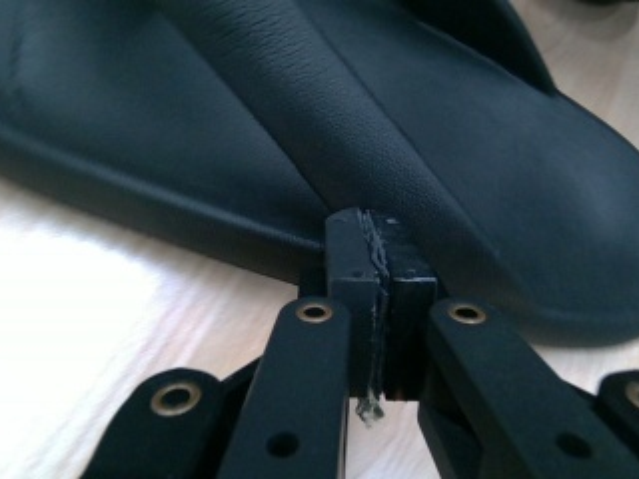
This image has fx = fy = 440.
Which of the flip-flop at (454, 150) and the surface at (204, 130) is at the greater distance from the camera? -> flip-flop at (454, 150)
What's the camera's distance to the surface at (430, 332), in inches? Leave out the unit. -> 2.9
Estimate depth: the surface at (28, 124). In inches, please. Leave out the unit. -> 4.0
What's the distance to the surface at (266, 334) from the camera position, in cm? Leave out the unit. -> 12.7
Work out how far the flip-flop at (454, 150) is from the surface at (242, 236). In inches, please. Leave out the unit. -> 3.8
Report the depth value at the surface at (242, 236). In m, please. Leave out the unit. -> 0.110
